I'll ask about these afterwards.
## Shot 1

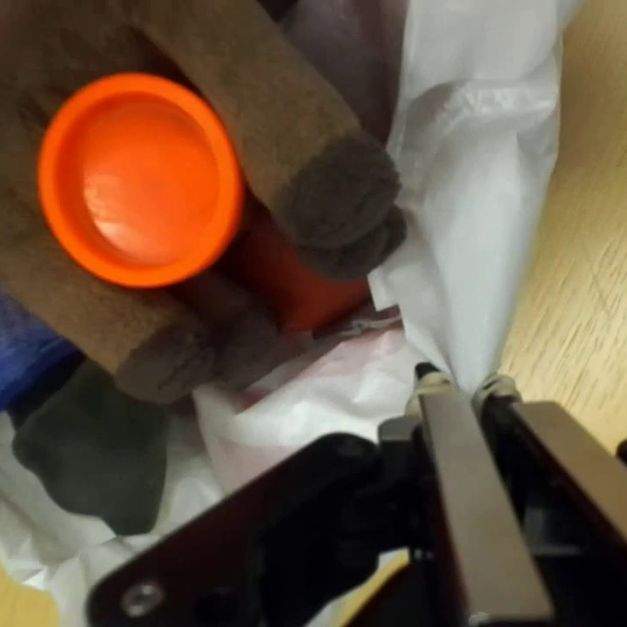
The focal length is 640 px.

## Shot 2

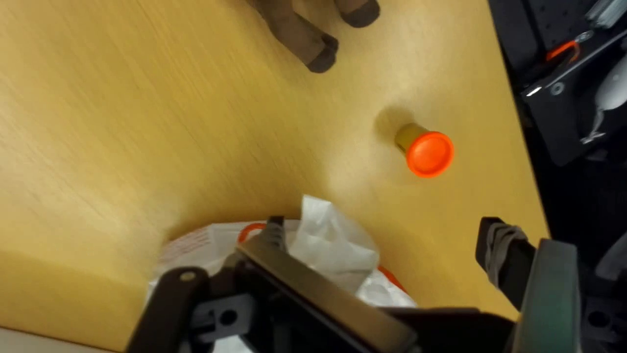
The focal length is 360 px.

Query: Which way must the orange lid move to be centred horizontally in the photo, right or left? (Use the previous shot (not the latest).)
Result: Right.
